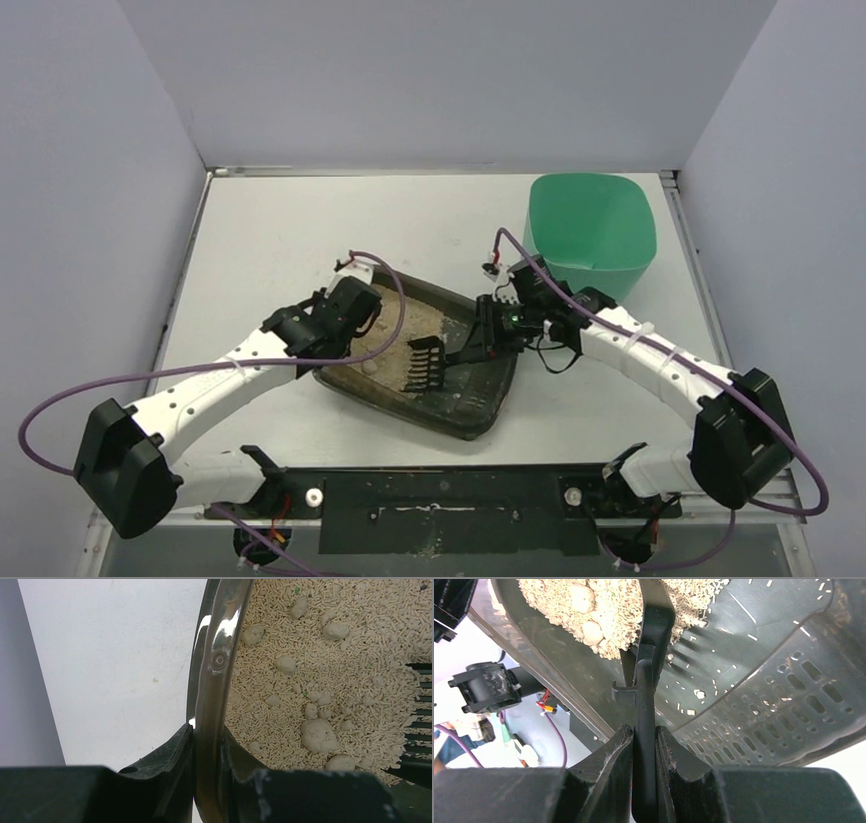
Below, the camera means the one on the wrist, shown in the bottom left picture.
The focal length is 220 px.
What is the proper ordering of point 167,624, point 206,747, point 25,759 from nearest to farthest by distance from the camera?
point 206,747
point 167,624
point 25,759

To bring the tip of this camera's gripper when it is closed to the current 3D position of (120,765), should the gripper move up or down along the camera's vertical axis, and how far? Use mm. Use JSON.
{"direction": "down", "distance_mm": 81}

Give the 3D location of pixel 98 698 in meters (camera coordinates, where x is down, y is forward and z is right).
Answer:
(-0.008, 0.340, -0.180)

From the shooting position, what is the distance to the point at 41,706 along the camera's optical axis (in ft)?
1.316

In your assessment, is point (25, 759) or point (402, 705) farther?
point (25, 759)

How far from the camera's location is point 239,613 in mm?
106

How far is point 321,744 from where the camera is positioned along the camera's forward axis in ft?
0.771

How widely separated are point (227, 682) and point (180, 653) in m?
0.180

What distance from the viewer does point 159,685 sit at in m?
0.297

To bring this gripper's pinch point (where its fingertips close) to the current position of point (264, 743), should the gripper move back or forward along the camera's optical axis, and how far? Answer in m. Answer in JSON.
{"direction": "forward", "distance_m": 0.089}

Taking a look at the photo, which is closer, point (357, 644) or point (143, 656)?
point (357, 644)

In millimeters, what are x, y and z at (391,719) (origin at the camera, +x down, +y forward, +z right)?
(16, 224, 181)

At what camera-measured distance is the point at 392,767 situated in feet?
0.764

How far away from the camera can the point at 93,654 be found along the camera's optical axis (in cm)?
32.7

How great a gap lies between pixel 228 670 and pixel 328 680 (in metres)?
0.157

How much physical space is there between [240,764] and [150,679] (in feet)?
0.805

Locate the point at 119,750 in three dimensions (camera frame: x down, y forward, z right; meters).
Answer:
(0.073, 0.344, -0.148)

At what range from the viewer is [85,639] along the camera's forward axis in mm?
327

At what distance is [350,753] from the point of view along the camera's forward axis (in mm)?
238

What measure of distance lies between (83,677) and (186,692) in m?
0.182

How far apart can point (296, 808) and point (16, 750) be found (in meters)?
0.489

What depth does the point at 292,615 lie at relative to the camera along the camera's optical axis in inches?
8.33

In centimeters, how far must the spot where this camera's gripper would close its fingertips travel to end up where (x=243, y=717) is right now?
9.2

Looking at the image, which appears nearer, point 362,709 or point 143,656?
point 362,709

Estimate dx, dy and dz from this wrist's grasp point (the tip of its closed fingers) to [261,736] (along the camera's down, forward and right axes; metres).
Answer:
(0.019, 0.088, 0.056)

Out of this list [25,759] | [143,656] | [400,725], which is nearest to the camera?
[400,725]

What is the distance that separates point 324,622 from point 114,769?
0.357 metres
